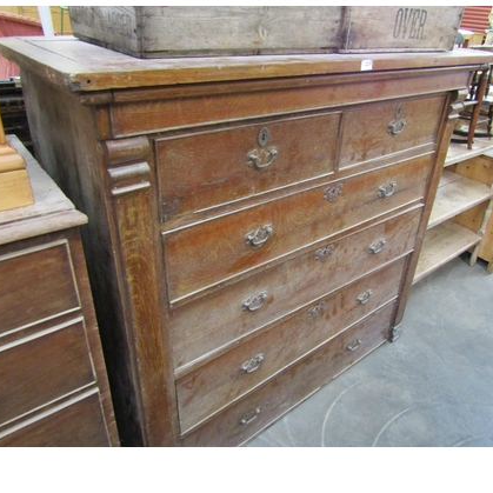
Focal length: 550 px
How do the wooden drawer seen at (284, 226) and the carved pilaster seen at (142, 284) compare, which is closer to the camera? The carved pilaster.
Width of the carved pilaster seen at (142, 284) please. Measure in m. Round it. ~0.10 m.
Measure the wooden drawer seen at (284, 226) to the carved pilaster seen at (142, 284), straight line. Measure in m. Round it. ~0.46 m.
